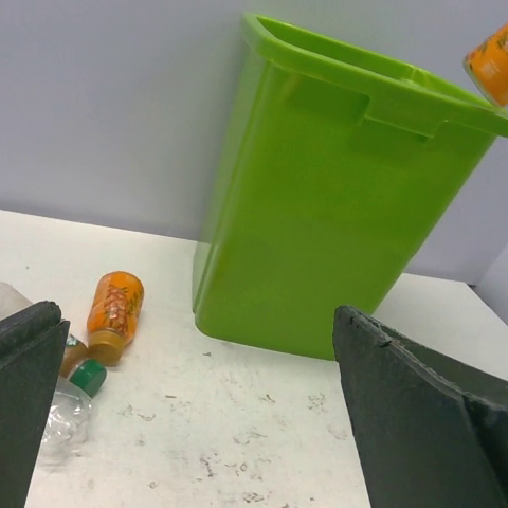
Measuring the green cap seen at (88, 373)'s sideways offset from the gripper along the camera's right-to-left axis, is it negative or positive? Answer in JSON.
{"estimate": "positive"}
If I rotate the picture 270 degrees clockwise, is the gripper above or below the orange bottle seen at (113, 316)? Answer in JSON.
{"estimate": "above"}
Before grasping, the arm should get the bin seen at (359, 140) into the image centre. Should the camera yaw left or right? Answer in JSON.
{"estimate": "right"}
Pulling the green cap seen at (88, 373) toward the side edge of the photo it's farthest from: left or right? Answer in JSON.
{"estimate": "right"}
